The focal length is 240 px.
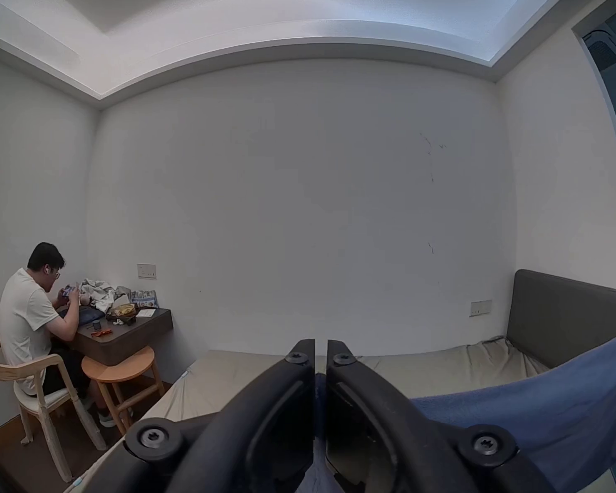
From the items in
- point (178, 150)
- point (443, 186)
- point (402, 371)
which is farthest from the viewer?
point (178, 150)

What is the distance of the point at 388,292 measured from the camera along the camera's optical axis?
1256 mm

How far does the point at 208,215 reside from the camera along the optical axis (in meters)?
1.317

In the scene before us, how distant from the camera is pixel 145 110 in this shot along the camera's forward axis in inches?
51.98

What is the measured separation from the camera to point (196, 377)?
1.048 metres

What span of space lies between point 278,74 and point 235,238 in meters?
1.054

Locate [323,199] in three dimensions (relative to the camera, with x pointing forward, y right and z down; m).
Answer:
(1.255, 0.084, -0.251)

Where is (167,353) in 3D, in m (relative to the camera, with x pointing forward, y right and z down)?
(1.421, -1.023, 0.772)

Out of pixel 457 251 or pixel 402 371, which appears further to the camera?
pixel 457 251

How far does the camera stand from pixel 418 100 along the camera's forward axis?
45.86 inches

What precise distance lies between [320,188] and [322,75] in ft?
2.422

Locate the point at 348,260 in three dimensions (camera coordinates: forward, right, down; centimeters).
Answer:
(126.5, 21.7, 7.7)

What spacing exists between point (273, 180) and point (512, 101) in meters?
1.695

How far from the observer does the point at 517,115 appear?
974 millimetres

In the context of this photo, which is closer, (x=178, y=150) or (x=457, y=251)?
(x=457, y=251)

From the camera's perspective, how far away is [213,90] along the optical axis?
1.268 m

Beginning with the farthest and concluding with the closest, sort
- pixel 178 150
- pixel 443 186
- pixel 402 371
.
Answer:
pixel 178 150
pixel 443 186
pixel 402 371

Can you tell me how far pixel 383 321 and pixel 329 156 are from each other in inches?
38.58

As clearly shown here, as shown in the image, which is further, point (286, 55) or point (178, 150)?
point (178, 150)

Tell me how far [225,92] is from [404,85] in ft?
3.744

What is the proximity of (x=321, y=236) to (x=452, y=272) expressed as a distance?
80.4 centimetres

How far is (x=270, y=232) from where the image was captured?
1.291m

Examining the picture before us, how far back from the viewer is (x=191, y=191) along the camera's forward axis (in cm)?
131.8
